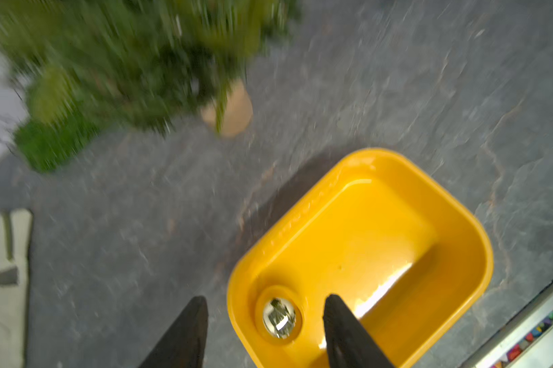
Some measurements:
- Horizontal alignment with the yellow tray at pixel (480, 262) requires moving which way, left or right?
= right
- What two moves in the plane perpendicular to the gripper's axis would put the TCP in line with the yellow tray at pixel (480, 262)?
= right: 202 mm; down: 68 mm
